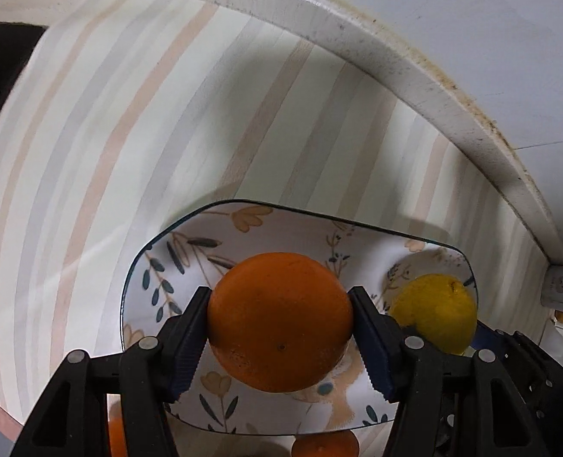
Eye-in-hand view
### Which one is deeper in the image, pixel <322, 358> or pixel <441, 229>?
Pixel <441, 229>.

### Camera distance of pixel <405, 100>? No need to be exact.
18 centimetres.

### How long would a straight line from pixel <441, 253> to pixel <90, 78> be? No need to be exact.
29 centimetres.

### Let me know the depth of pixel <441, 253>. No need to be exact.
17 centimetres.

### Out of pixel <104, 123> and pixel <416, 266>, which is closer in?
Pixel <104, 123>.

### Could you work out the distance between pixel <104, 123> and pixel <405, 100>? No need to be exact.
23 centimetres.

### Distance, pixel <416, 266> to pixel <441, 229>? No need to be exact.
5 centimetres.

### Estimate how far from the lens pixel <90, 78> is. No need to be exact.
13 centimetres.

